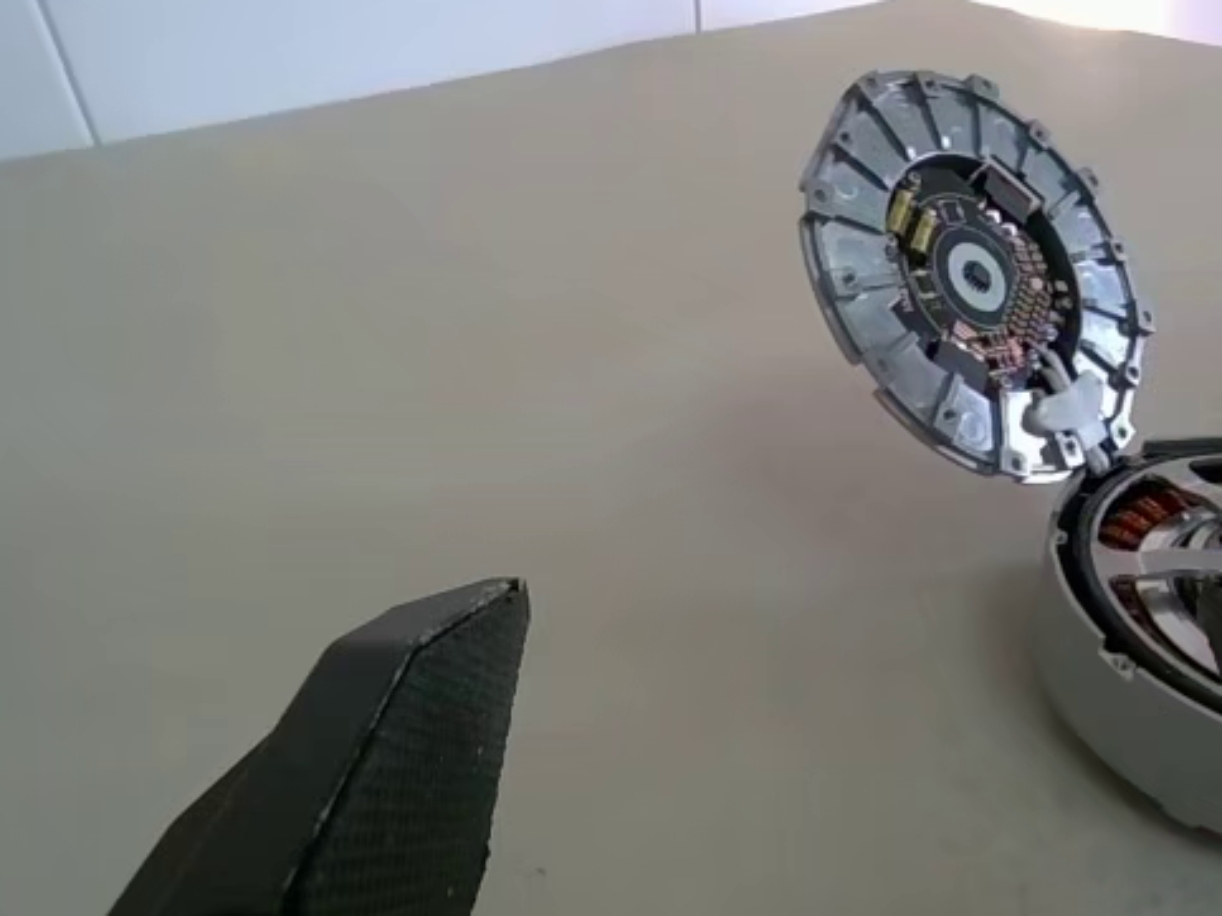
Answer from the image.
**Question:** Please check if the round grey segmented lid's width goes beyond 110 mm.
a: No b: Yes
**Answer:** a: No

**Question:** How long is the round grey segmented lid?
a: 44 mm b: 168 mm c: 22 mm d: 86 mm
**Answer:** d: 86 mm

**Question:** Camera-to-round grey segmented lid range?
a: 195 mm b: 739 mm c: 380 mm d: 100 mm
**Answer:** a: 195 mm

